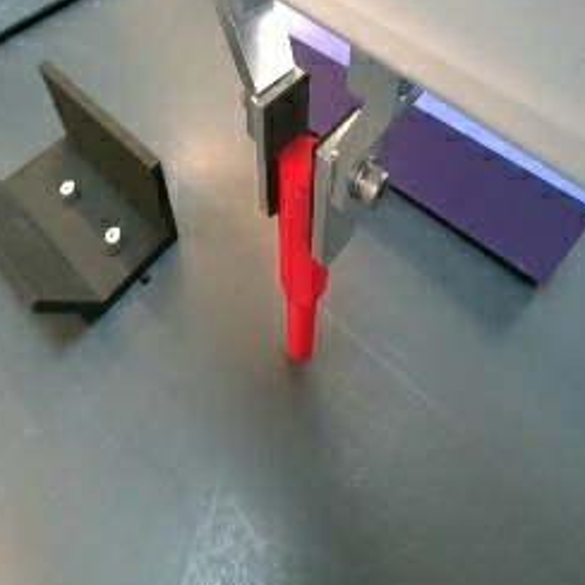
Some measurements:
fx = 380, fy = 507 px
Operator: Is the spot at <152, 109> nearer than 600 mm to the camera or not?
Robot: Yes.
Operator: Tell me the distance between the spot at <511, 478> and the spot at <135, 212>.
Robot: 247 mm.
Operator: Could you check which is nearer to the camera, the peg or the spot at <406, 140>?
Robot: The peg.
